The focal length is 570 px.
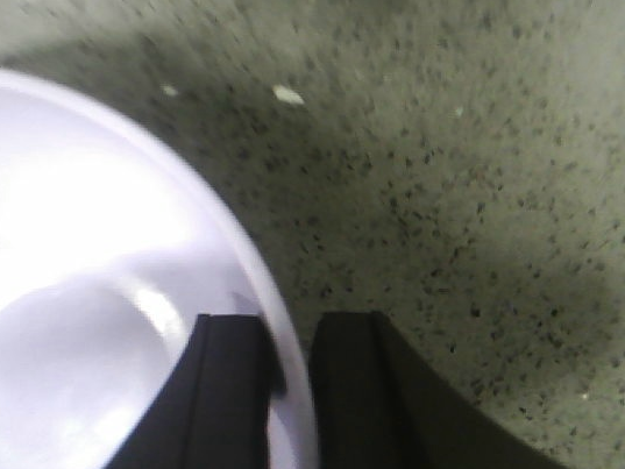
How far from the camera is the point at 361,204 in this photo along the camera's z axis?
14.8cm

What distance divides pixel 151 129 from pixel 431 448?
0.10 metres

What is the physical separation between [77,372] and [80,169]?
56 mm

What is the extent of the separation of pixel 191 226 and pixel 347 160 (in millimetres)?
43

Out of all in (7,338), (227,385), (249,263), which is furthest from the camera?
(7,338)

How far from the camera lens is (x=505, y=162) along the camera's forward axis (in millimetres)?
150

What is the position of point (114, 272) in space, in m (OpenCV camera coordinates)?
(-0.052, 0.010, 0.151)

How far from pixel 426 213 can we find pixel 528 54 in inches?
1.91

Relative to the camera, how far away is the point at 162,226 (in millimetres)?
137

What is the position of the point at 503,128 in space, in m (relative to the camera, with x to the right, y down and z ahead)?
(0.049, -0.027, 0.150)

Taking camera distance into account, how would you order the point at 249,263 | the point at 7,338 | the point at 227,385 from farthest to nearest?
the point at 7,338 → the point at 249,263 → the point at 227,385

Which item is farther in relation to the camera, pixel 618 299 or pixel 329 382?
pixel 618 299

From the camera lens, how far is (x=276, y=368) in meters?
0.10

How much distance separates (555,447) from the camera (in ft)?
0.51

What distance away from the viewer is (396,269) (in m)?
0.15

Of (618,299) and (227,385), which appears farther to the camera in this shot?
(618,299)

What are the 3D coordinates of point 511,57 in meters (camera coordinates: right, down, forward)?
(0.051, -0.045, 0.148)

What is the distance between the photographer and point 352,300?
0.491 ft

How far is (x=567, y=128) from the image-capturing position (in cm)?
15.1

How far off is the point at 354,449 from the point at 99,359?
0.326ft

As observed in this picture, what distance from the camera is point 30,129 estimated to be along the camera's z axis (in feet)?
0.41

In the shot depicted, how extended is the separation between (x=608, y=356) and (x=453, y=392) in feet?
0.29

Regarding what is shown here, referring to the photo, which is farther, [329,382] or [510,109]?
[510,109]
